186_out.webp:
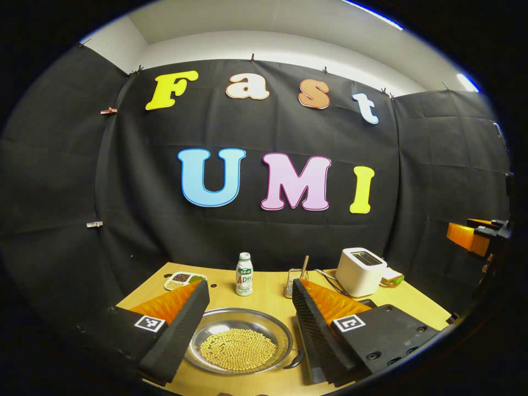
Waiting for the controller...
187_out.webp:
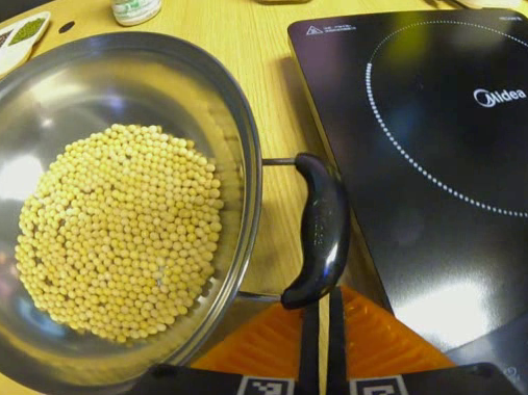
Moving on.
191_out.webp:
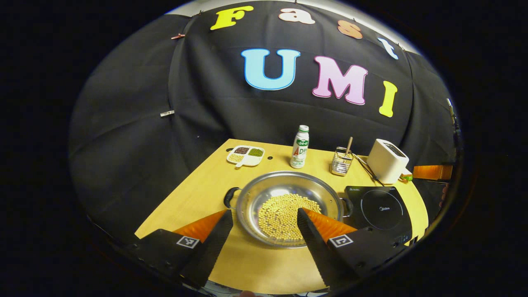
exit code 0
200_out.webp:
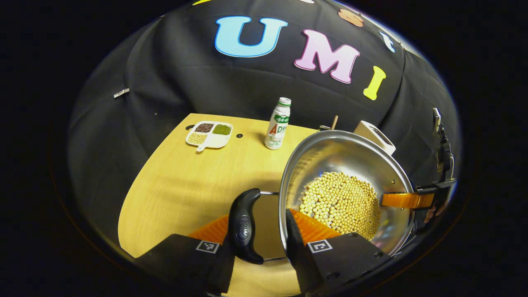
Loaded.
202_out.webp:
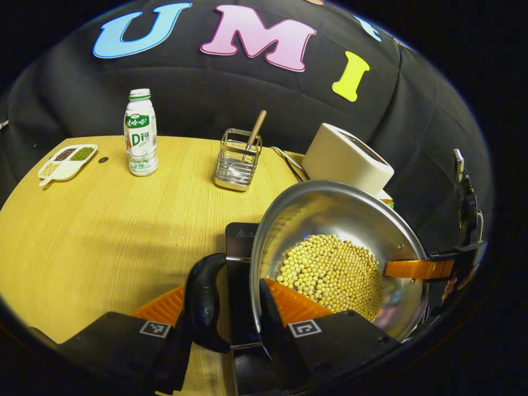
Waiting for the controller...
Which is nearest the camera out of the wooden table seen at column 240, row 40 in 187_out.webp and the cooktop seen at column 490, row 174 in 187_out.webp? the cooktop
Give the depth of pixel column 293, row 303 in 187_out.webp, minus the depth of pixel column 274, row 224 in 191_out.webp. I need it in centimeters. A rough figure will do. -18cm
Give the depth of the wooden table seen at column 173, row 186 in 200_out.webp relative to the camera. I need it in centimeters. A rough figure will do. around 28cm
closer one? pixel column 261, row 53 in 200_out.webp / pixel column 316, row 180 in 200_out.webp pixel column 316, row 180 in 200_out.webp
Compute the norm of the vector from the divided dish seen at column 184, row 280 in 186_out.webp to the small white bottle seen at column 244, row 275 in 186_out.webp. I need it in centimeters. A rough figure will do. around 28cm
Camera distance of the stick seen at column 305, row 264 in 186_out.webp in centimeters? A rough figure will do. around 63cm
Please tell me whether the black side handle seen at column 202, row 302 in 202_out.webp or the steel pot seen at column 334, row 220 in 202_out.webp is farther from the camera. the steel pot
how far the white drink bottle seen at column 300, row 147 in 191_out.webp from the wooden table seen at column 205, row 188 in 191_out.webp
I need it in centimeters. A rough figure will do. around 40cm
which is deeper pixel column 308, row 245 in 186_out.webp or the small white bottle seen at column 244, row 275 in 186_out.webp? pixel column 308, row 245 in 186_out.webp
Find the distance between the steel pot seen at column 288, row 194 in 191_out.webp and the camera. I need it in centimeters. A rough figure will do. around 41cm
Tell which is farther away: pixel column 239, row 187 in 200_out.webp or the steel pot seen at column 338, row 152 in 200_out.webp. pixel column 239, row 187 in 200_out.webp
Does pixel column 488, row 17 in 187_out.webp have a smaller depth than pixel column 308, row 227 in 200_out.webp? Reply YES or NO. NO
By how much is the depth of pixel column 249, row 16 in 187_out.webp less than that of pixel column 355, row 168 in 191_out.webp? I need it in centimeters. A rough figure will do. 22cm
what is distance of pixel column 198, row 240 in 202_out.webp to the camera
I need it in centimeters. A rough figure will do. around 24cm
